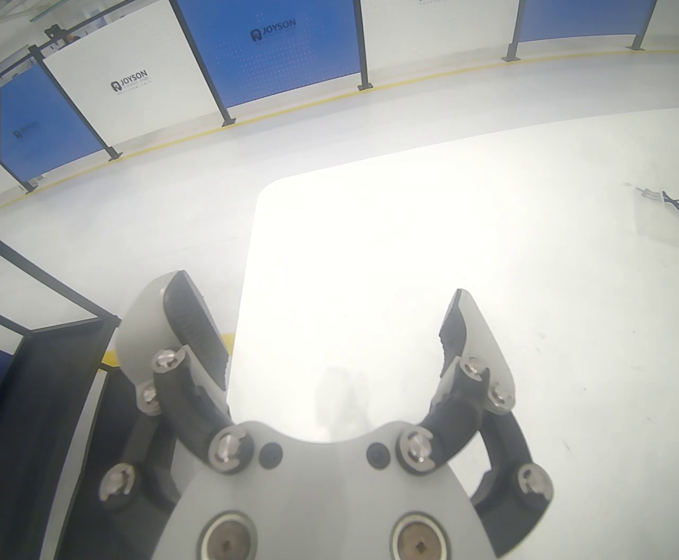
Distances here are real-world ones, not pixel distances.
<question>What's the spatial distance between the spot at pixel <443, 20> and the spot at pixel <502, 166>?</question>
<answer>Best guess: 2.87 metres.</answer>
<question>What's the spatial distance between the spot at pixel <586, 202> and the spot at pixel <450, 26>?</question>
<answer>Best guess: 2.99 metres.</answer>
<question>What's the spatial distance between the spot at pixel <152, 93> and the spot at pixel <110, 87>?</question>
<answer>Best guess: 0.39 metres.</answer>
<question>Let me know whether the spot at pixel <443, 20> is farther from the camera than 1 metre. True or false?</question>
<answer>true</answer>
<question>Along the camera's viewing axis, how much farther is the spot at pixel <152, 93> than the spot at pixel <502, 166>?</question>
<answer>Estimated 1.99 metres.</answer>
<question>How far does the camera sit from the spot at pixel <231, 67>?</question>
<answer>Estimated at 2.28 metres.</answer>
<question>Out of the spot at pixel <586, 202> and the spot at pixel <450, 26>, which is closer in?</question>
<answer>The spot at pixel <586, 202>, I think.</answer>
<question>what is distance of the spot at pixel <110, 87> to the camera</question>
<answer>2.24 metres, roughly.</answer>
